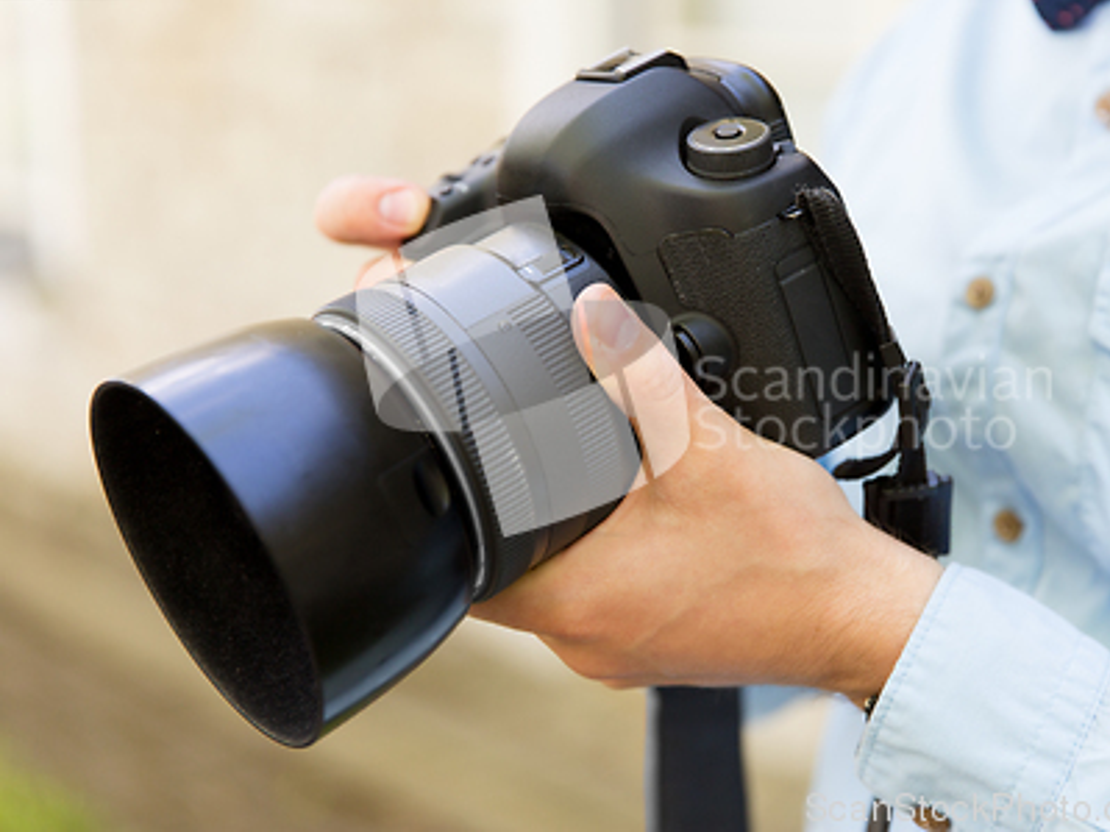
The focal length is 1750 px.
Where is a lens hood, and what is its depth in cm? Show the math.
Position in the image: (282, 521)
Opposite edges: (182, 354), (388, 683)
Span in pixels = √((388 − 182)² + (683 − 354)²) = 388 px
True span ≈ 8.8 cm
Depth = focal length × true span ÷ span in pixels = 1750 × 8.8 ÷ 388 = 39.7 cm
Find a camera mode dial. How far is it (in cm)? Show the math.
Position in the image: (733, 148)
Opposite edges: (688, 154), (774, 143)
Span in pixels = √((774 − 688)² + (154 − 143)²) = 87 px
True span ≈ 2.2 cm
Depth = focal length × true span ÷ span in pixels = 1750 × 2.2 ÷ 87 = 44.3 cm
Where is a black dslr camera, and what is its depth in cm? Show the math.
Position in the image: (493, 388)
Opposite edges: (151, 588), (835, 196)
Span in pixels = √((835 − 151)² + (588 − 196)²) = 788 px
True span ≈ 19.1 cm
Depth = focal length × true span ÷ span in pixels = 1750 × 19.1 ÷ 788 = 42.4 cm
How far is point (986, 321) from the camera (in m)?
0.494
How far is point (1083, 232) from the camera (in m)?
0.475
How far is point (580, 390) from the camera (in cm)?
42.1
